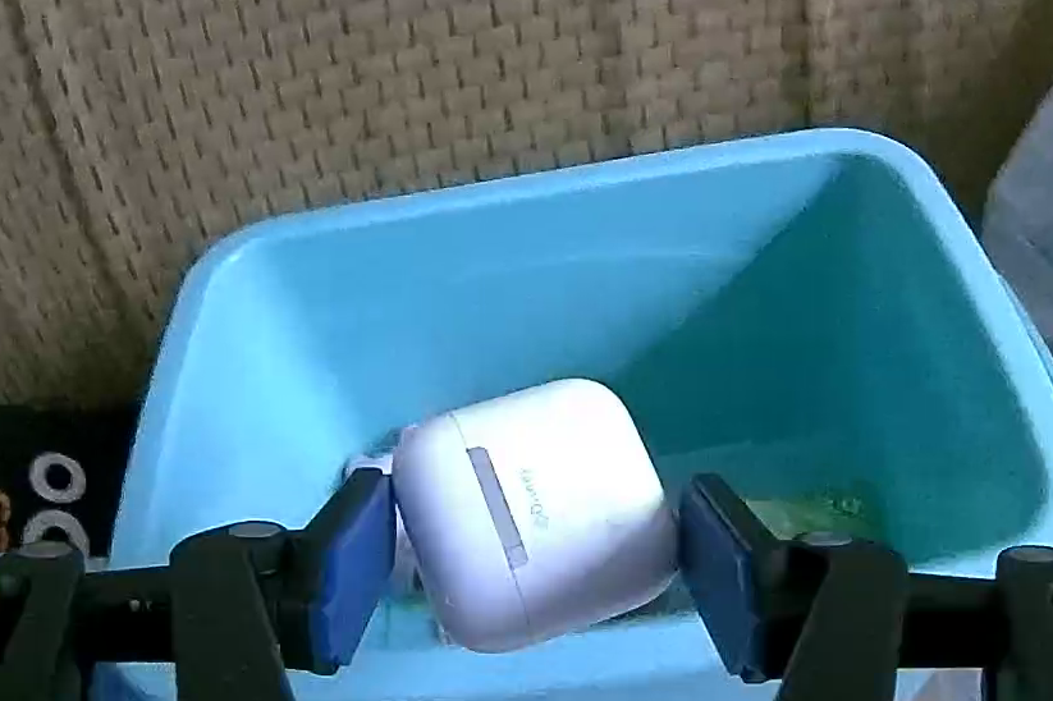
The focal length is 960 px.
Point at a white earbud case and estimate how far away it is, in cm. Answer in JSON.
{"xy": [532, 511], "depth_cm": 13.4}
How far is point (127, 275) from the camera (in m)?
0.435
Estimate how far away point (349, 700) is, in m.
0.221
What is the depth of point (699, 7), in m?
0.408
